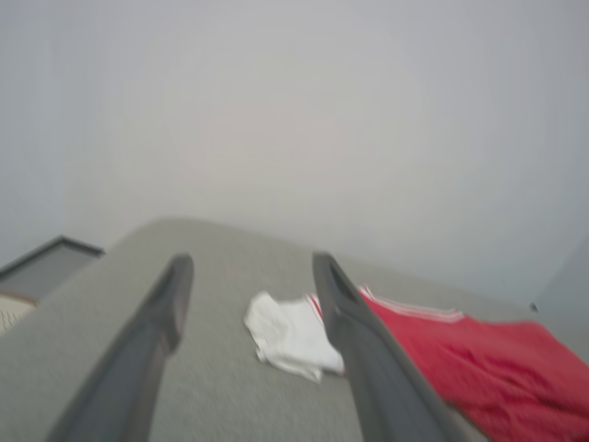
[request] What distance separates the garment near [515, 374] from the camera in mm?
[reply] The camera is 288 millimeters from the garment near [515, 374].
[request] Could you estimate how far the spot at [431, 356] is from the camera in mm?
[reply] Maybe 295 millimeters.
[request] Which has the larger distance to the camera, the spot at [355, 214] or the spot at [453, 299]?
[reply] The more distant is the spot at [355, 214].
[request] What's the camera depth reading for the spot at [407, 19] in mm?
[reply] Looks like 597 millimeters.
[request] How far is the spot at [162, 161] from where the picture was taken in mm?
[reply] It's about 773 millimeters away.
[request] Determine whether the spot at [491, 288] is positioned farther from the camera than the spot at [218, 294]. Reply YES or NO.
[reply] YES
